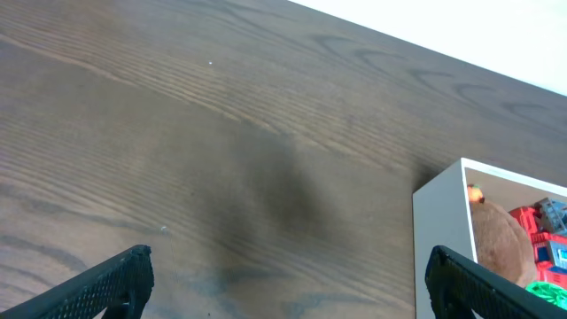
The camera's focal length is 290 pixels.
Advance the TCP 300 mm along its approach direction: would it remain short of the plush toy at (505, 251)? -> No.
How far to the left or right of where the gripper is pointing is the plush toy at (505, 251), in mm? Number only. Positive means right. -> 238
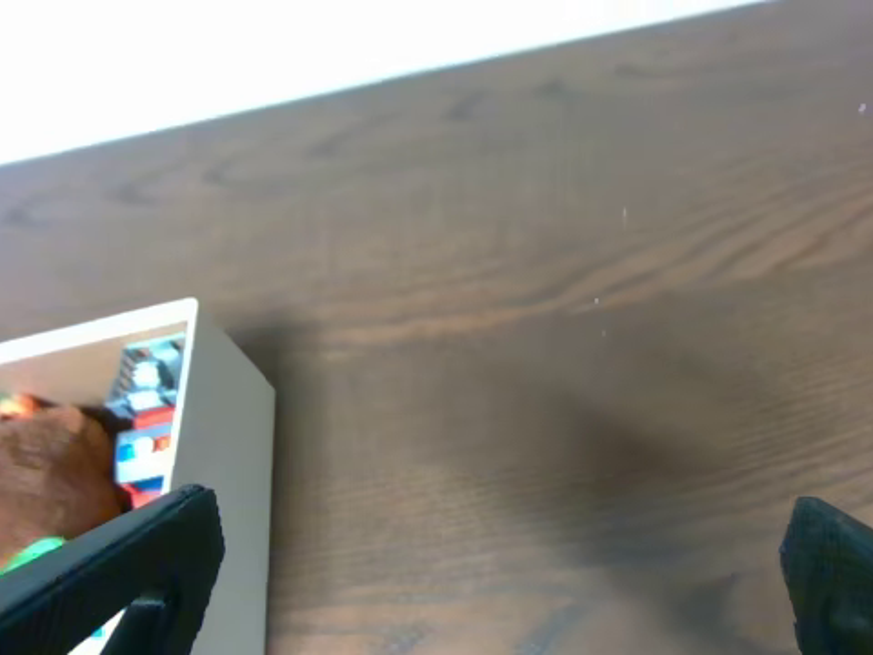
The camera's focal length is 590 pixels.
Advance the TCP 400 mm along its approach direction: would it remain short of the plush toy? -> No.
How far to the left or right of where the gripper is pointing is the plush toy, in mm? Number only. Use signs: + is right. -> -235
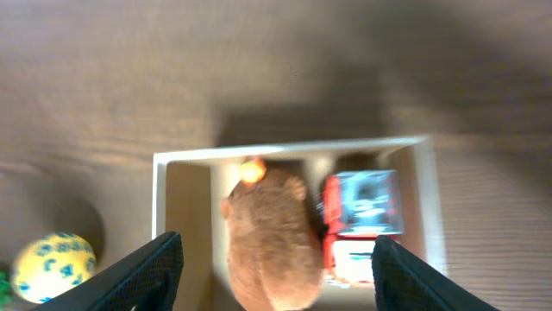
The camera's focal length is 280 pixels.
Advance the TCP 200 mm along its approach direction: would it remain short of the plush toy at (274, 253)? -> No.
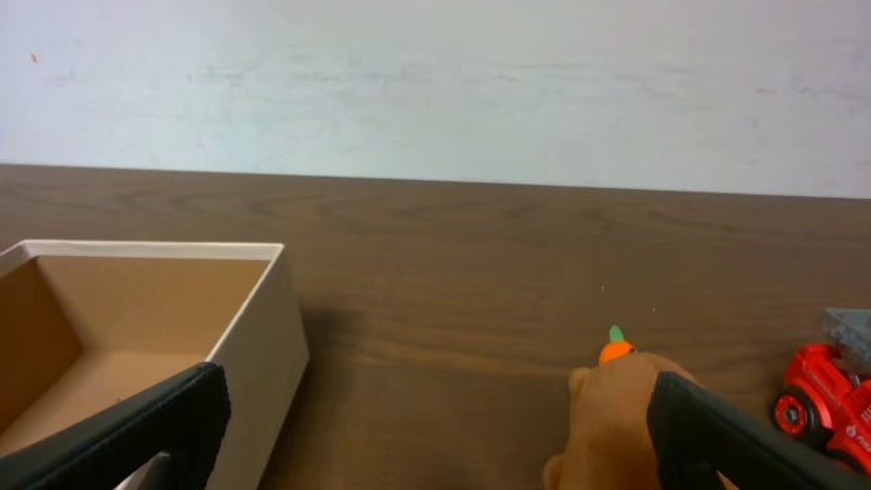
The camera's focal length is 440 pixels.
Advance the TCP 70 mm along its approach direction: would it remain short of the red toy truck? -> Yes.
